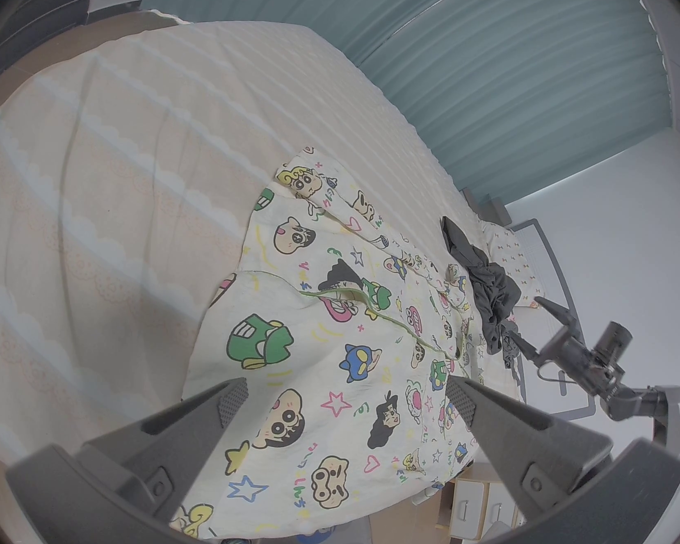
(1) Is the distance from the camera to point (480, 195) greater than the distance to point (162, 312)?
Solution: Yes.
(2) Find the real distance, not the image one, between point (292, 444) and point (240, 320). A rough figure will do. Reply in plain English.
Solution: Best guess: 10 centimetres.
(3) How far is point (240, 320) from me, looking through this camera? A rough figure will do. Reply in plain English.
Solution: It's about 15 centimetres away.
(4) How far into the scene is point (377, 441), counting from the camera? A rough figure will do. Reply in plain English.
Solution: 19 centimetres.
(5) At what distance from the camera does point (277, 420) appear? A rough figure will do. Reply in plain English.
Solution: I'd estimate 13 centimetres.
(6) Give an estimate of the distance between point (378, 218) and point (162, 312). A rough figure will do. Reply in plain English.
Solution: ~28 centimetres
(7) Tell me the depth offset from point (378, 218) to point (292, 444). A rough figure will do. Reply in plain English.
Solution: Looks like -17 centimetres.
